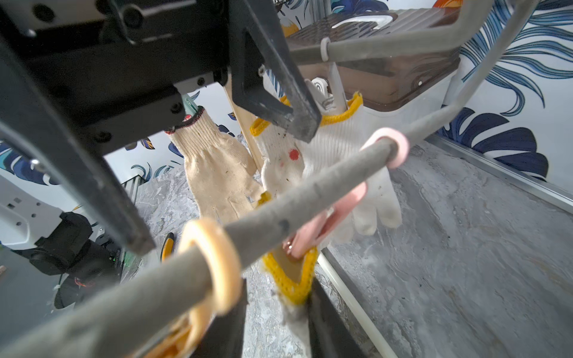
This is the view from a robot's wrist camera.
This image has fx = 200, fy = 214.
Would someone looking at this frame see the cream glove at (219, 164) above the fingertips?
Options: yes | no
yes
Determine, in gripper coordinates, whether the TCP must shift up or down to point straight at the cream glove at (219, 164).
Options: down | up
down
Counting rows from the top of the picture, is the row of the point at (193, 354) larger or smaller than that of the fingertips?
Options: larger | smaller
larger
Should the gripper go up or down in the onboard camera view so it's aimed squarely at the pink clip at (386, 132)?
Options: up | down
up
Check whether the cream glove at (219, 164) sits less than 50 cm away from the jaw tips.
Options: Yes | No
Yes
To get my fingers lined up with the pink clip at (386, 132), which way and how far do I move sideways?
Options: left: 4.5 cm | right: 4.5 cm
right: 4.5 cm
